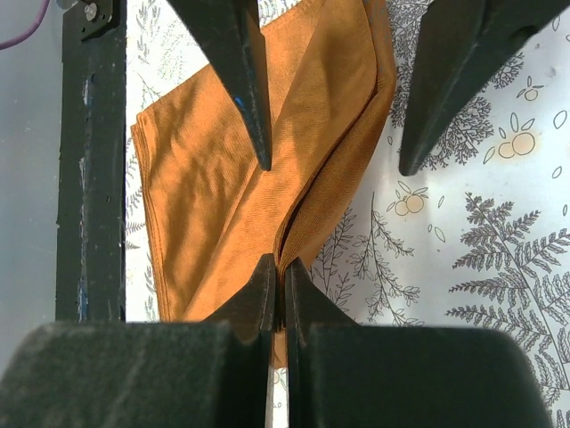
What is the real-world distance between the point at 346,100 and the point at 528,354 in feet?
0.538

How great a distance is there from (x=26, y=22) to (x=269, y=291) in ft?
1.987

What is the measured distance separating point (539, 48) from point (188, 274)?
266 millimetres

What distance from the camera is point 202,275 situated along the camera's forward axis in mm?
277

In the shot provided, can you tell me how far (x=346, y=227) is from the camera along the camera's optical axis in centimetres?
22.0

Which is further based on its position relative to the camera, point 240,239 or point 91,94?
point 91,94

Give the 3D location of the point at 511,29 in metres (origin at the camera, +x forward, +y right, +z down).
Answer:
(0.104, 0.068, -0.057)

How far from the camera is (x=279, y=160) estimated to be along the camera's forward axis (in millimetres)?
240

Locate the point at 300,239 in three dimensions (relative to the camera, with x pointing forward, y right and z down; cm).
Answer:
(14.0, 0.6, 0.9)

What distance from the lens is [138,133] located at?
1.027ft

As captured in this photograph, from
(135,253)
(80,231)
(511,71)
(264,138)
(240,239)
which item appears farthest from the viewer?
(80,231)

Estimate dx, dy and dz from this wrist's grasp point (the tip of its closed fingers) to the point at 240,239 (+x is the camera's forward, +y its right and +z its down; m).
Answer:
(0.103, -0.031, -0.004)

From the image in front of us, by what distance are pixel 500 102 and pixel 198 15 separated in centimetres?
15.8

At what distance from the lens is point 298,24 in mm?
243

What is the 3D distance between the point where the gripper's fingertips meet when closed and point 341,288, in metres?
0.083

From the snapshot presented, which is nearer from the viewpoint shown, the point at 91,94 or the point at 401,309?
the point at 401,309

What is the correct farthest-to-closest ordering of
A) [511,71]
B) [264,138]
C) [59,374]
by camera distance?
[511,71], [264,138], [59,374]

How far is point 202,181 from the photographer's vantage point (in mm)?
278

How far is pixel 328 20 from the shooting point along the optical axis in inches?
8.63

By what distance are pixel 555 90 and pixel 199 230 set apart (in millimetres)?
239

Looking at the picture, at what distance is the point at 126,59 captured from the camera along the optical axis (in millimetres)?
358

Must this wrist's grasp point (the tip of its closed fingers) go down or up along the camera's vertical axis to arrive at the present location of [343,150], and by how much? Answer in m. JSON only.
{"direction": "up", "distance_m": 0.053}

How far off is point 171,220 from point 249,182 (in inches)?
3.17

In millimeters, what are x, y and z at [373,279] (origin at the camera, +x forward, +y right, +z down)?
(209, 53, 37)

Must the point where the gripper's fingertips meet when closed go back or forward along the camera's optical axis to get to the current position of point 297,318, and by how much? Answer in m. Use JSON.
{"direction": "back", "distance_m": 0.067}

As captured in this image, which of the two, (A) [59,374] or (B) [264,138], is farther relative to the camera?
(B) [264,138]

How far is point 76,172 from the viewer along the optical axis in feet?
1.289
